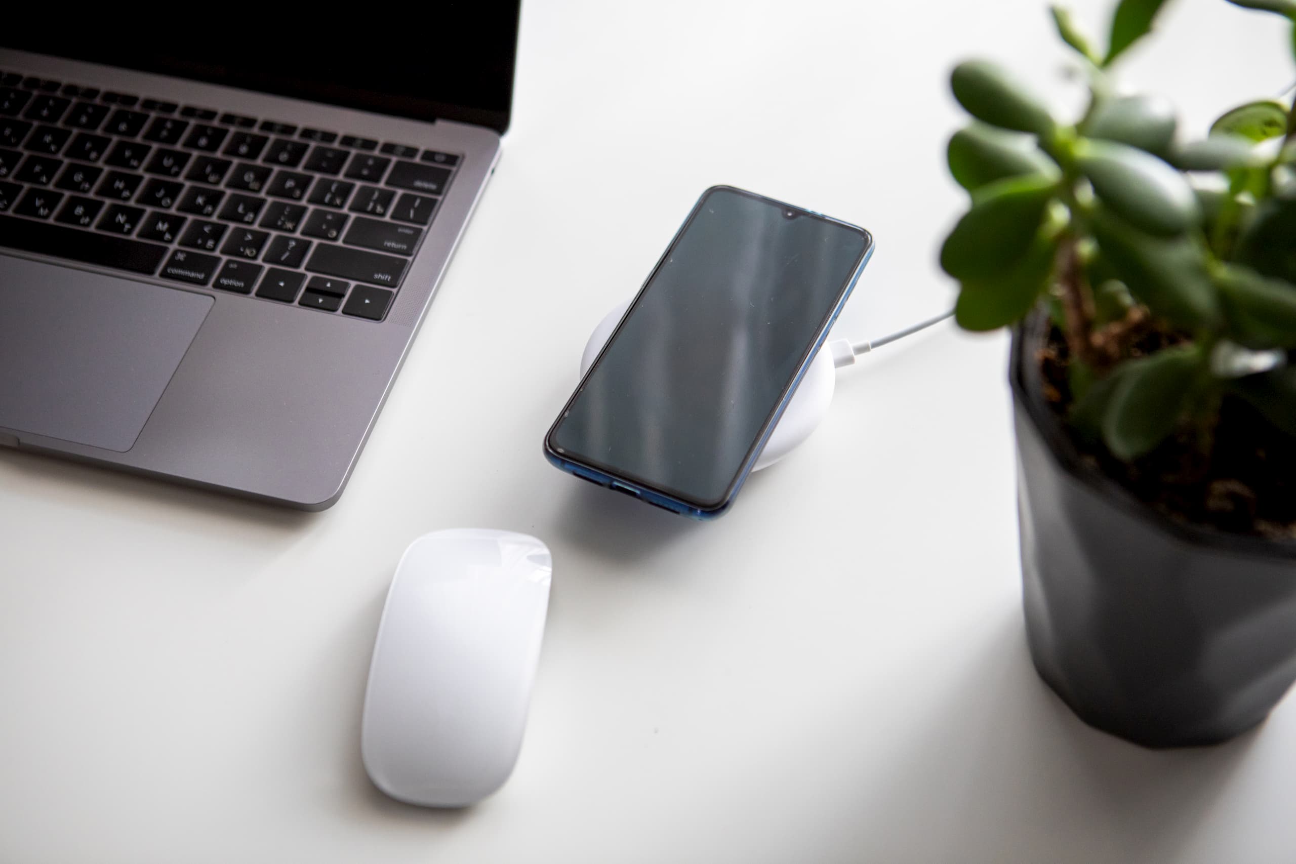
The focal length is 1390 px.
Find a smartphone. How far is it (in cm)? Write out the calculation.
Position in the image: (711, 353)
Opposite edges: (612, 487), (811, 212)
Size in pixels = √((811 - 612)² + (487 - 212)²) = 339 px
True size ≈ 13.8 cm
Depth = focal length · true size / size in pixels = 1390 · 13.8 / 339 = 56.6 cm
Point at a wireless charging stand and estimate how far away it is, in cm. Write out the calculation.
Position in the image: (791, 417)
Opposite edges: (591, 337), (822, 417)
Size in pixels = √((822 - 591)² + (417 - 337)²) = 244 px
True size ≈ 9.8 cm
Depth = focal length · true size / size in pixels = 1390 · 9.8 / 244 = 55.8 cm
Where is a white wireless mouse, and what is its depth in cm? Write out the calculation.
Position in the image: (454, 666)
Opposite edges: (420, 803), (490, 531)
Size in pixels = √((490 - 420)² + (803 - 531)²) = 281 px
True size ≈ 10.1 cm
Depth = focal length · true size / size in pixels = 1390 · 10.1 / 281 = 50.0 cm
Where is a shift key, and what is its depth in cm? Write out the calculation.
Position in the image: (357, 264)
Opposite edges: (310, 258), (403, 274)
Size in pixels = √((403 - 310)² + (274 - 258)²) = 94 px
True size ≈ 4.2 cm
Depth = focal length · true size / size in pixels = 1390 · 4.2 / 94 = 62.1 cm
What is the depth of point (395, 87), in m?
0.667
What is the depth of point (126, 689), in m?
0.529
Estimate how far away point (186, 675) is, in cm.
53.0
